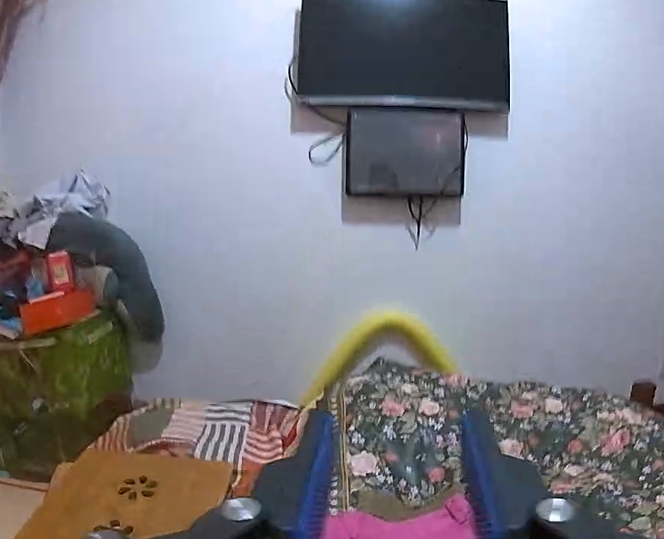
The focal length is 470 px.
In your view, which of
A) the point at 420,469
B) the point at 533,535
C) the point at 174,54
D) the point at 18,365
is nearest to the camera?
the point at 533,535

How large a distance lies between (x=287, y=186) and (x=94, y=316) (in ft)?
2.666

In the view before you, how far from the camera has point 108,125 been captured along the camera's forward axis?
5.290 ft

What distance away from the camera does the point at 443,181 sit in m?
1.521

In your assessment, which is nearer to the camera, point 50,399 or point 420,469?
point 420,469

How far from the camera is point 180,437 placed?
3.145ft

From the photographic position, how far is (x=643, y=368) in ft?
5.542

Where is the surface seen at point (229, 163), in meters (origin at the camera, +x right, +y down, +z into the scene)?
(-0.372, -0.381, 1.620)

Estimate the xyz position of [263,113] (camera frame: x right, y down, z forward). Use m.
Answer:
(-0.253, -0.555, 1.589)

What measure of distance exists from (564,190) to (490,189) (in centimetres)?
30.0

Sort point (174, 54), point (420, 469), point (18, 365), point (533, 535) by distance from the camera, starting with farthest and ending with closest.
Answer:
point (174, 54) → point (18, 365) → point (420, 469) → point (533, 535)

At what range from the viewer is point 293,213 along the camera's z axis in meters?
1.639

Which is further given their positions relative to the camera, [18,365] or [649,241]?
[649,241]

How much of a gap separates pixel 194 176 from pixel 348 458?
1.218m

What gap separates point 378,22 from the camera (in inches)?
57.19

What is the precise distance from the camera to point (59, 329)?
125.9cm

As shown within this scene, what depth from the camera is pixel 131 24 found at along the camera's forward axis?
1.551 metres

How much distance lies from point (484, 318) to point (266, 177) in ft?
3.126

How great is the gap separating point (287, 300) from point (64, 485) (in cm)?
108.8

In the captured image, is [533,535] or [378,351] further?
[378,351]

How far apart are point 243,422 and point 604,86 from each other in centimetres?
172.7

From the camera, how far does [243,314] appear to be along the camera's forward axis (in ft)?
5.590

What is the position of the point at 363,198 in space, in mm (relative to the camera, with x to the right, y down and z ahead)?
(109, -248, 1621)
